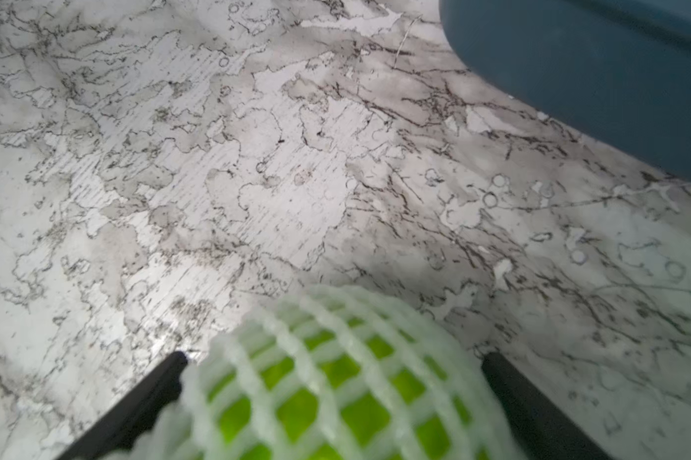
The gripper's remaining advance to be level with the small blue bowl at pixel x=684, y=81 is 2.4 centimeters.
The lateral and vertical move bringing the gripper in line with the small blue bowl is 8.6 centimeters right and 7.3 centimeters up.
